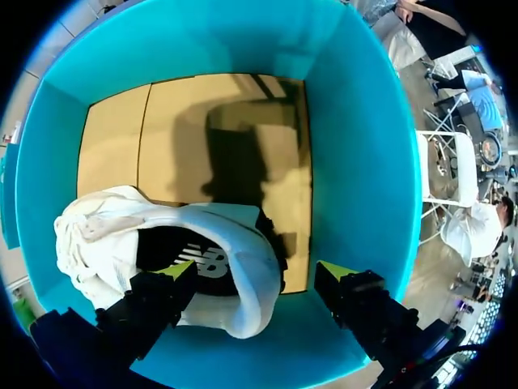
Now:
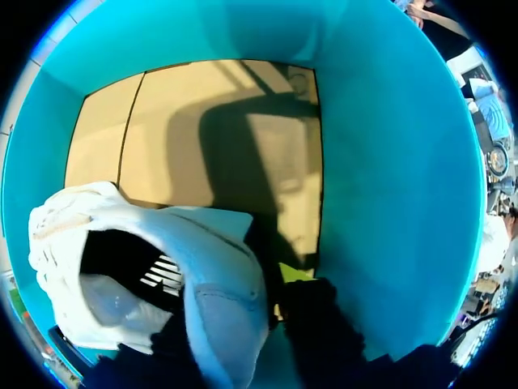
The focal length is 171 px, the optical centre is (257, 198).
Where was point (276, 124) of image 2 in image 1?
[272, 128]
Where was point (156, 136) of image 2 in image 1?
[168, 141]
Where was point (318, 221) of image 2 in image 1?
[310, 207]
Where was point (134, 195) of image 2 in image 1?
[154, 196]
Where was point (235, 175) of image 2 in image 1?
[240, 172]
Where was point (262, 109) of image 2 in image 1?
[259, 115]
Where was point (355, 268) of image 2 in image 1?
[341, 240]
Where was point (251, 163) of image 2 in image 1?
[253, 161]
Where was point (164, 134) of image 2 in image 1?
[176, 140]
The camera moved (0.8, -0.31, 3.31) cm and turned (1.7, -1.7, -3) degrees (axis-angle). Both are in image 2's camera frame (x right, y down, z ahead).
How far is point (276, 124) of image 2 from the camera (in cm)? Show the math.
Match in image 1: (272, 128)
Lens distortion: too large to triangulate
Depth ≈ 15.0 cm
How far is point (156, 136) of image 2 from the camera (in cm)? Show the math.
Match in image 1: (168, 141)
Lens distortion: too large to triangulate
Depth ≈ 14.3 cm
